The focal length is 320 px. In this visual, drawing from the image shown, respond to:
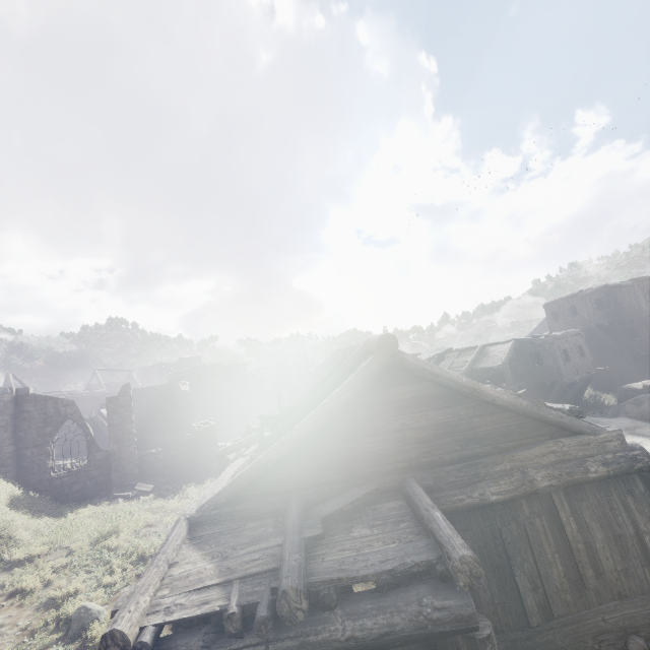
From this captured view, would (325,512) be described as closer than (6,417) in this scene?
Yes

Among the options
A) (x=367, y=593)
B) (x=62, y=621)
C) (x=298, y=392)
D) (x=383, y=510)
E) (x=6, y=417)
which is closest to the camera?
(x=367, y=593)

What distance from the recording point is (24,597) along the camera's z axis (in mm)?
9539

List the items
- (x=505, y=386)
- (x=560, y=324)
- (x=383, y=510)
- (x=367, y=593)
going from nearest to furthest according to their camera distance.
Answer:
(x=367, y=593) → (x=383, y=510) → (x=505, y=386) → (x=560, y=324)

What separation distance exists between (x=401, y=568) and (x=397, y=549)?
314 millimetres

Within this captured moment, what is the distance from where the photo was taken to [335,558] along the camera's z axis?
15.7ft

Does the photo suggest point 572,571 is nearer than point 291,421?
Yes

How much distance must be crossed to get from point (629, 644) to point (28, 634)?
13.3 metres

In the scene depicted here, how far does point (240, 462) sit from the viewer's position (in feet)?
32.5

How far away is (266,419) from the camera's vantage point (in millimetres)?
12586

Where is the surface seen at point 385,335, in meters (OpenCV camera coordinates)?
(1.20, 0.21, 6.46)

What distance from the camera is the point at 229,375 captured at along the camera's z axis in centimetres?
4747

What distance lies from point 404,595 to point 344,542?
1134mm

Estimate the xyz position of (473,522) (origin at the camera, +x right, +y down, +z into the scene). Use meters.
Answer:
(2.90, 3.85, 6.33)

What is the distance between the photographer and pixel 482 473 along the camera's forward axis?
650 centimetres

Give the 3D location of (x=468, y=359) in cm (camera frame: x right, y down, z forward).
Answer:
(1108, 262, 2506)

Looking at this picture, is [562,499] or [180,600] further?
[562,499]

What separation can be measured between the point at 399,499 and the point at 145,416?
126 feet

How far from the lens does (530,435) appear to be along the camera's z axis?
6707mm

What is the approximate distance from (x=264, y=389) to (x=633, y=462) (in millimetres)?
49026

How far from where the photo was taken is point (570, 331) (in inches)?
912

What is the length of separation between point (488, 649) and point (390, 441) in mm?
3161

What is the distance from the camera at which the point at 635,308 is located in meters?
25.4
